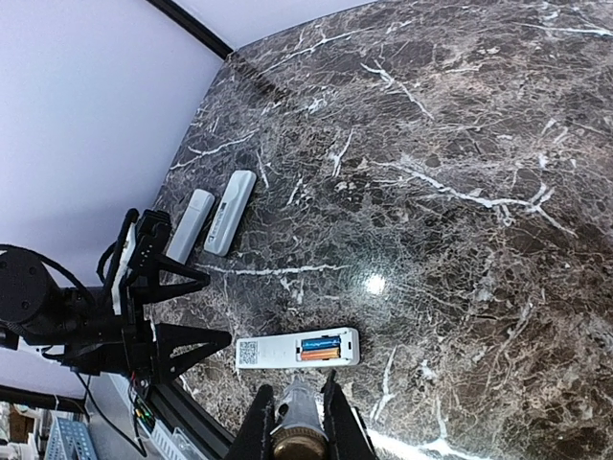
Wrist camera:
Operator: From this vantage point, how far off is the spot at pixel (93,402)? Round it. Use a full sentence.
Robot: From the viewpoint of this photo, the spot at pixel (93,402) is 24 in away.
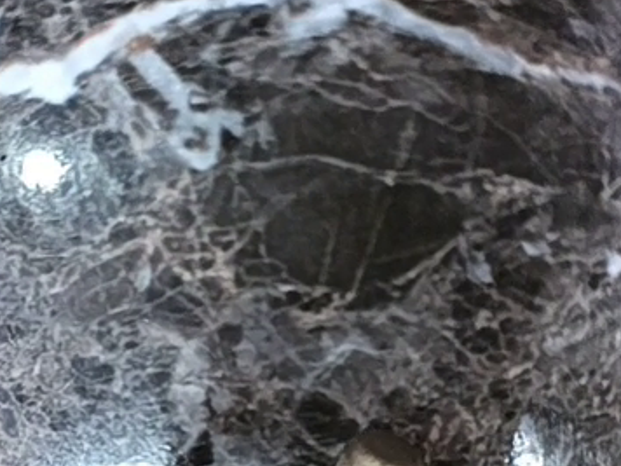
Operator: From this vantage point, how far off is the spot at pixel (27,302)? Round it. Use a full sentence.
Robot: From the viewpoint of this photo, the spot at pixel (27,302) is 4 in away.
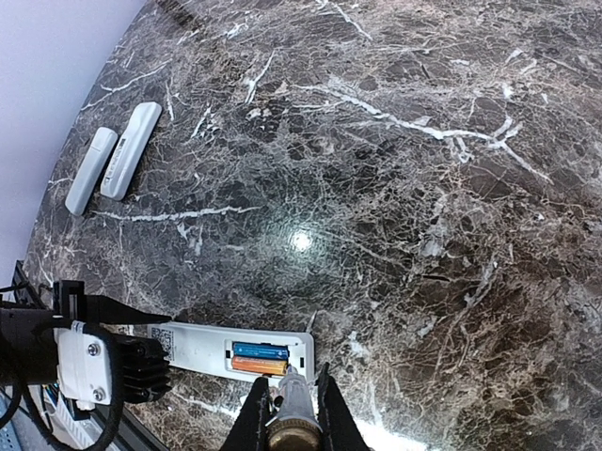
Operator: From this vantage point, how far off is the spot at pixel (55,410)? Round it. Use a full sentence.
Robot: From the viewpoint of this photo, the spot at pixel (55,410) is 13 in away.
